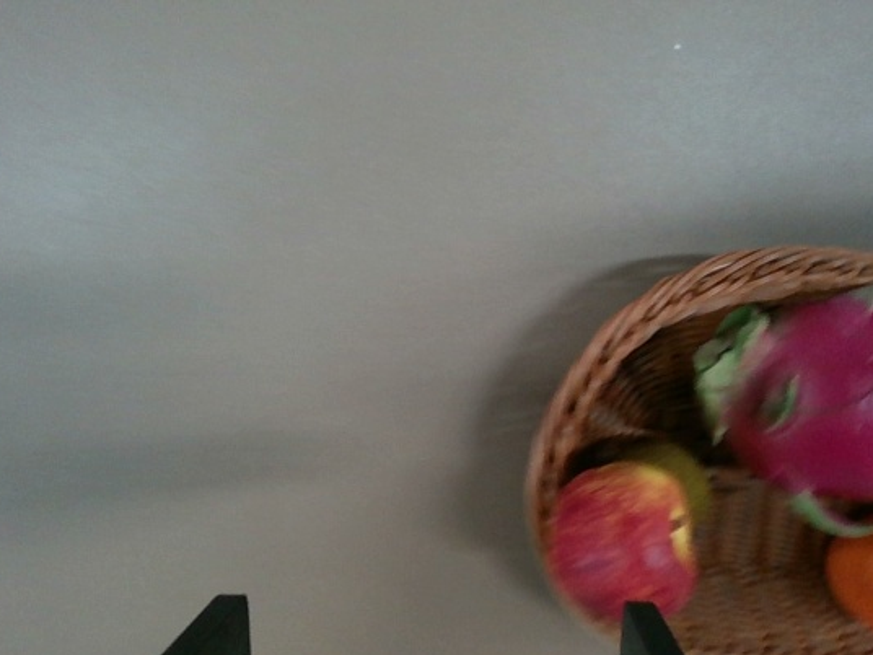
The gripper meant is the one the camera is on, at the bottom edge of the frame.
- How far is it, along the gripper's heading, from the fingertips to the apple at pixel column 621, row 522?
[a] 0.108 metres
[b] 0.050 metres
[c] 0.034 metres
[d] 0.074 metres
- a
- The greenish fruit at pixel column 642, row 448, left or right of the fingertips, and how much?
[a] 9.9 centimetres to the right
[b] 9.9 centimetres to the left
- a
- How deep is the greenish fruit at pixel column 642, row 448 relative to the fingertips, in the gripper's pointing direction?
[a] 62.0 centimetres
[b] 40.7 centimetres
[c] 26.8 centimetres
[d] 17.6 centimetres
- d
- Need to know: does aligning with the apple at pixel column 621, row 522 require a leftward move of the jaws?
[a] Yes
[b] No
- b
